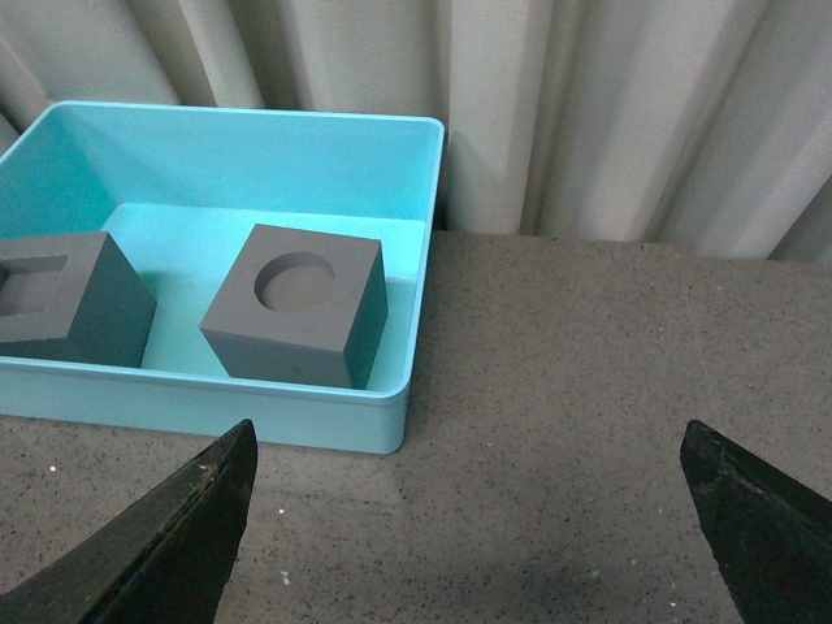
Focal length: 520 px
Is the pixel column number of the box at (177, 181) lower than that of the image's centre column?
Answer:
Yes
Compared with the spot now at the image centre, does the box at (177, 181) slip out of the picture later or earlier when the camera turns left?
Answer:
Later
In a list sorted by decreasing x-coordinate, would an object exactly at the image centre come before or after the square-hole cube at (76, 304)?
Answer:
Before
